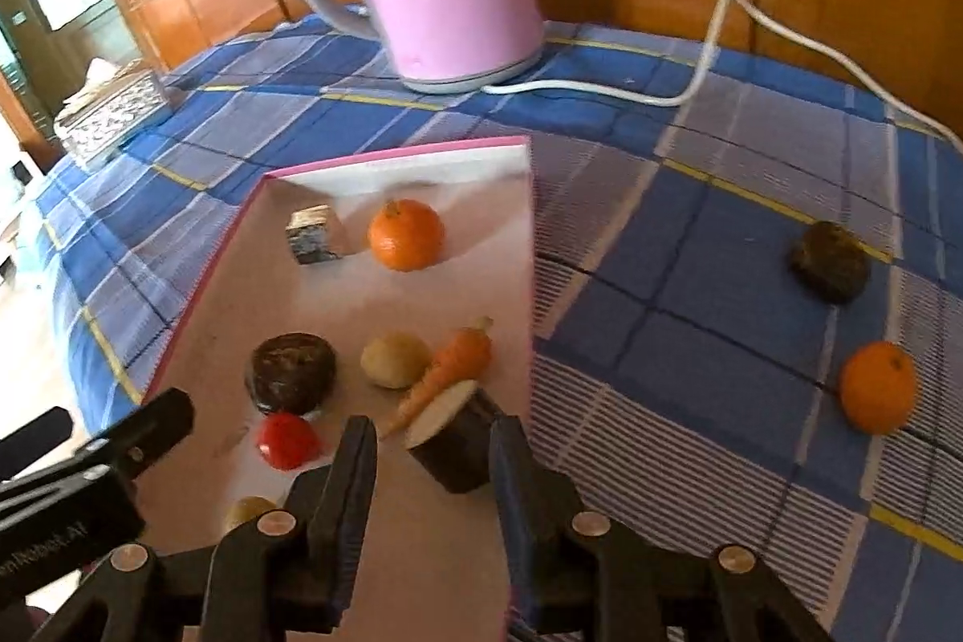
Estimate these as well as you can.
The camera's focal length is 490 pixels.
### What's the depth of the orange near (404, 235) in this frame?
~9.7 inches

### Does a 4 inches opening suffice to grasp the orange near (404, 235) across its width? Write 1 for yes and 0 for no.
1

